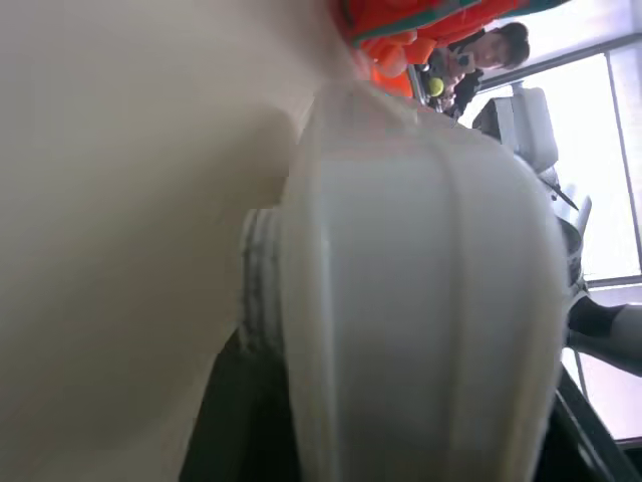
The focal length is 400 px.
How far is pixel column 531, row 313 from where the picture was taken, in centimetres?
5.7 centimeters
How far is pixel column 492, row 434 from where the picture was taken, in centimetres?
6.1 centimeters
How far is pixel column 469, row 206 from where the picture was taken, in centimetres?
6.1 centimeters
